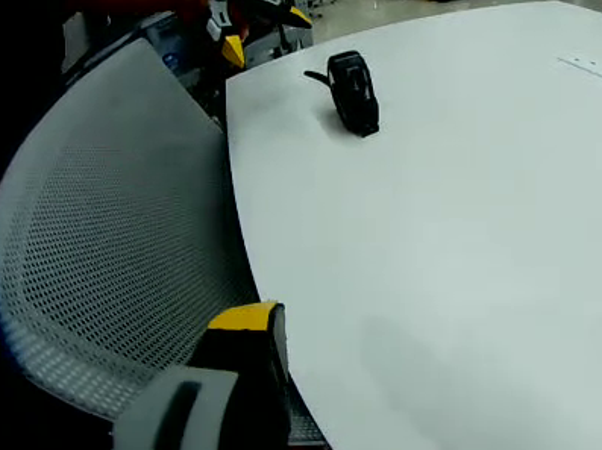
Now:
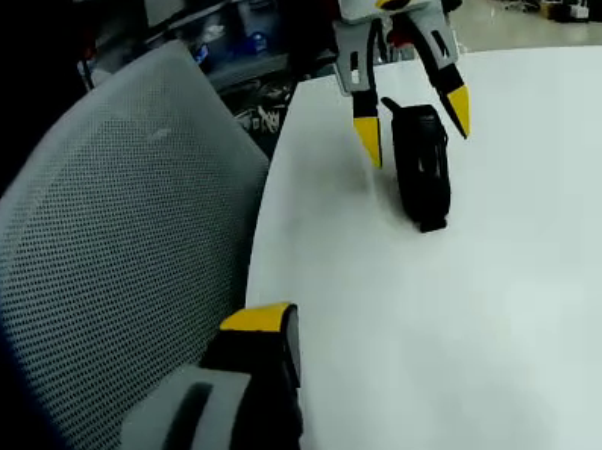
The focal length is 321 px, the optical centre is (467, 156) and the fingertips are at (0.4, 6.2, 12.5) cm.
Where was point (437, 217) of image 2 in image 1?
[372, 124]
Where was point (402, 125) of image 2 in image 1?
[334, 66]
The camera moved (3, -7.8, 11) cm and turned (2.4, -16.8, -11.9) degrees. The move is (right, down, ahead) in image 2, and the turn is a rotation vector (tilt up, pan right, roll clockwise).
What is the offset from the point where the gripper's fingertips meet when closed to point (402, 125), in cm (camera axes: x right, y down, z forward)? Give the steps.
Same point in image 1: (334, 66)
Lens distortion: too large to triangulate
Depth ≈ 26.6 cm
Right of the camera = (x − centre x) × depth ÷ focal length = (402 − 467) × 26.6 ÷ 321 = -5.4 cm
Down from the camera = (y − centre y) × depth ÷ focal length = (125 − 156) × 26.6 ÷ 321 = -2.6 cm
Offset = (right, down, depth) − fingertips = (-5.4, -2.6, 26.6) − (0.4, 6.2, 12.5) = (-5.8, -8.8, 14.1) cm
Between the fingers? no
